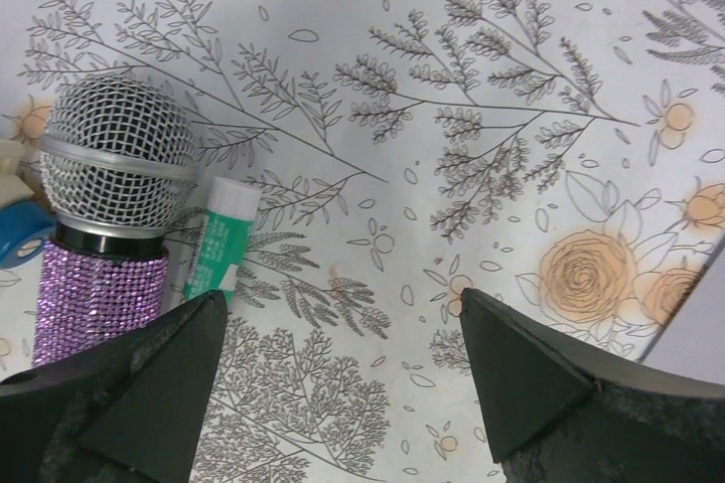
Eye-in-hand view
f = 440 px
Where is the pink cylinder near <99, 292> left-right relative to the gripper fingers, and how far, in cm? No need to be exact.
Left: 8 cm
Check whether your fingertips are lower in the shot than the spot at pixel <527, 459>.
No
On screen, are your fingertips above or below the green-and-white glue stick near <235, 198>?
Below
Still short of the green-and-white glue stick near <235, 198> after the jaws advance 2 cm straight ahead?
Yes
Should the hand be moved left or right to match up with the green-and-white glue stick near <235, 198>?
Left
